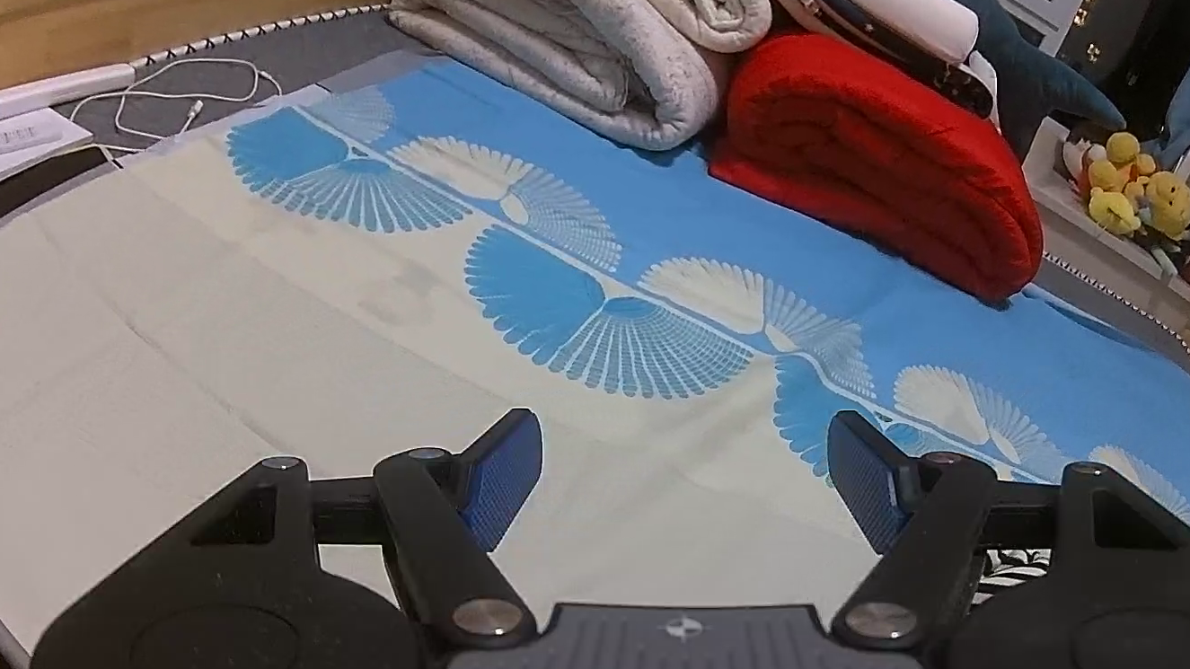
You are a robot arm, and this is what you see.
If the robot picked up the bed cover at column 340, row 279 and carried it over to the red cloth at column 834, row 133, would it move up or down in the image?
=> Up
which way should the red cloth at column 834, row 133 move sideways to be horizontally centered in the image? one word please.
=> Left
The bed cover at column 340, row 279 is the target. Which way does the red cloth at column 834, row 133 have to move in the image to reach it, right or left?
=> Left
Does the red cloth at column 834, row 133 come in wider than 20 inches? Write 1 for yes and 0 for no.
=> 0
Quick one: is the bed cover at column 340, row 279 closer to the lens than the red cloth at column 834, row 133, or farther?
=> Closer
